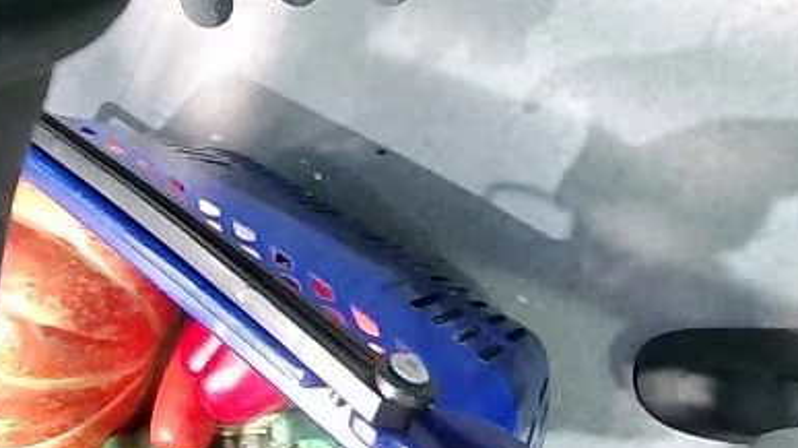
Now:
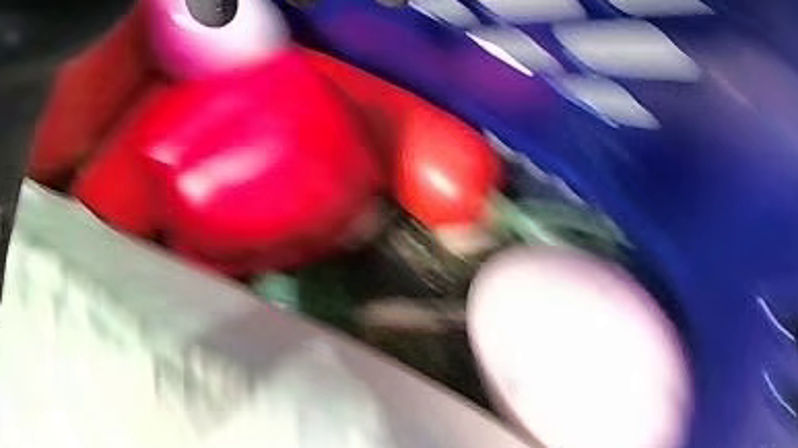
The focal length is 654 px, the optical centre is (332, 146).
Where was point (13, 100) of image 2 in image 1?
on the gripper
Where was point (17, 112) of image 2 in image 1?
on the gripper
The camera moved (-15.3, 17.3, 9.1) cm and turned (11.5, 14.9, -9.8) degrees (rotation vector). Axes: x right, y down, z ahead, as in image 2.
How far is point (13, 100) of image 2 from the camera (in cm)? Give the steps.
Match in image 1: it moves with the camera, so can't triangulate
Depth ~ 6.0 cm
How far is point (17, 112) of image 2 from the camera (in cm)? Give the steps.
Match in image 1: it moves with the camera, so can't triangulate
Depth ~ 6.1 cm
